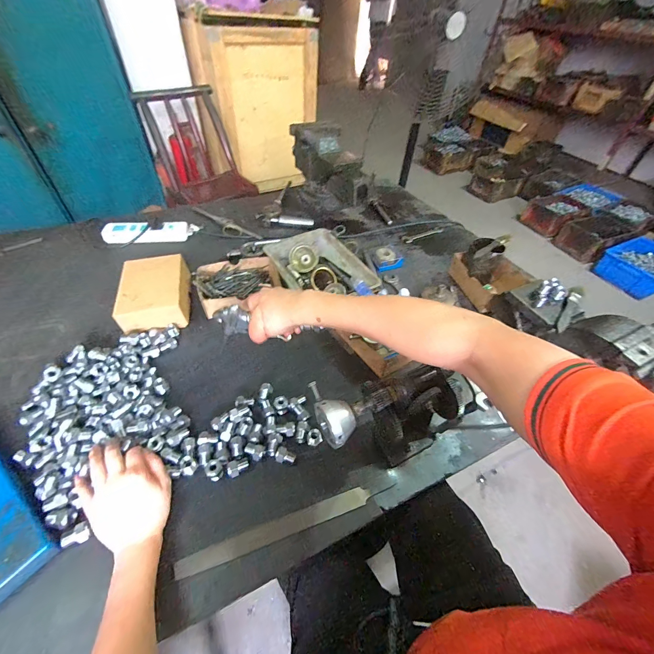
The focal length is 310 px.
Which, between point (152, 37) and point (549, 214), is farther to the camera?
point (549, 214)

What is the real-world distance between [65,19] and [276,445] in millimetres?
2271

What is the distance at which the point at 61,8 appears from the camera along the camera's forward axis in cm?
146.8

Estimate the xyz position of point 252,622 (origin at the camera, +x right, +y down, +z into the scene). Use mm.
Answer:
(-185, 737, 779)

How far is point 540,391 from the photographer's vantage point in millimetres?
242

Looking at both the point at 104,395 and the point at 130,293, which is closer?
the point at 104,395

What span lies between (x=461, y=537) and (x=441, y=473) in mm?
131

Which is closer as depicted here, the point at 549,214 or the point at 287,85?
the point at 287,85

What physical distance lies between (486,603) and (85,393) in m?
0.710

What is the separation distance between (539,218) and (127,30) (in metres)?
2.750

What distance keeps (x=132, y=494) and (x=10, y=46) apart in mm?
2193

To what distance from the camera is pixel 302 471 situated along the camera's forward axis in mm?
479

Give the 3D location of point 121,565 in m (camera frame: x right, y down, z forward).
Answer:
(-0.235, 0.272, 0.356)

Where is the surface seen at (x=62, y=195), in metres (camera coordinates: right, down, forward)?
(-1.550, -0.770, 1.833)

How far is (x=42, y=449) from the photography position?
0.443m

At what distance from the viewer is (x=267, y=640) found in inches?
30.08

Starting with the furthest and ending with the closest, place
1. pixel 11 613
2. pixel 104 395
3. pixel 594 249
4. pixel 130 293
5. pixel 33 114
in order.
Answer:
pixel 594 249
pixel 33 114
pixel 130 293
pixel 104 395
pixel 11 613

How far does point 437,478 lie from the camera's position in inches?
19.02

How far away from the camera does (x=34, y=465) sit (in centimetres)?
43.4

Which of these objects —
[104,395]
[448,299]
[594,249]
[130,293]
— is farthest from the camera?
[594,249]

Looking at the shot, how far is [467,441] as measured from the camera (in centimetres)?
51.4

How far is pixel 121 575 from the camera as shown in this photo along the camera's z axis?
349mm

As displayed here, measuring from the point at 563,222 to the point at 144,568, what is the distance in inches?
106.44
